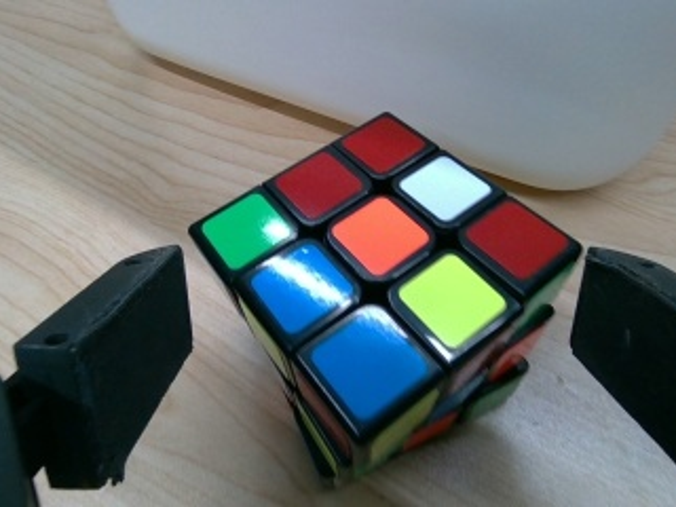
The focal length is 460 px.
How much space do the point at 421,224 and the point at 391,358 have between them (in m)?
0.029

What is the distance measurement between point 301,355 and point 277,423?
2.30 inches

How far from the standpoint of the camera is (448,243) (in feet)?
0.301

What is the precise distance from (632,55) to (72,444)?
143 millimetres

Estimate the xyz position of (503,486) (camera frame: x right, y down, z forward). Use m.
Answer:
(0.042, 0.058, 0.114)

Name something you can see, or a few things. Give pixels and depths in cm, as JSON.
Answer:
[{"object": "white bin", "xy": [446, 72], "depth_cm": 13.8}, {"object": "scrambled puzzle cube", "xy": [383, 282], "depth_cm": 8.4}]

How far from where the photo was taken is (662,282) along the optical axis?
0.075 m

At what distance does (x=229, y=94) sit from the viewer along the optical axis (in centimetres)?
21.4

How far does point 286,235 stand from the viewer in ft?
0.301

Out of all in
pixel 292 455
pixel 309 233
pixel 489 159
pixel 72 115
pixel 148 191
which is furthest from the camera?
pixel 72 115

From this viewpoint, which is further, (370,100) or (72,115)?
(72,115)

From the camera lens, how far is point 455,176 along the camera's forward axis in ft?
0.321

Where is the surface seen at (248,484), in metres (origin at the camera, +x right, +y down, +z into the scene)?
(-0.023, 0.060, 0.118)

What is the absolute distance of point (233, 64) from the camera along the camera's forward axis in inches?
7.43

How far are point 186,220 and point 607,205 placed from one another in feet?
0.503

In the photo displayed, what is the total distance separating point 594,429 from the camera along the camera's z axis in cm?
12.0

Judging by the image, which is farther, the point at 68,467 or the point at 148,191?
the point at 148,191

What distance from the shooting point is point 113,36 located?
9.84 inches
